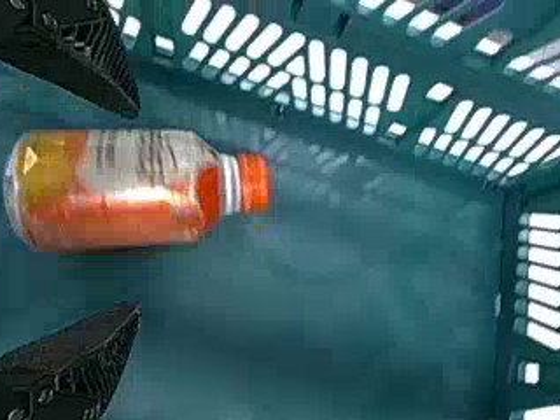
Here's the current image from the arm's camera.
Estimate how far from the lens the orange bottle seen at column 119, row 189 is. I'd say 17.4 centimetres.
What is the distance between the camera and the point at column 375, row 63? About 21.6 centimetres from the camera.
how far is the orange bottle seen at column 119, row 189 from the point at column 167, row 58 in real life 12.9 centimetres
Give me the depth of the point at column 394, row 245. 28.3 centimetres or so.
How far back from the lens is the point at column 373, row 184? 29.2 centimetres or so.
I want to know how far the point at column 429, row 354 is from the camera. 26.7 centimetres or so.
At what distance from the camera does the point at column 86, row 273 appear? The point at column 86, row 273 sits about 23.0 centimetres away.
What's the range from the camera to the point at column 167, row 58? Around 26.2 centimetres.
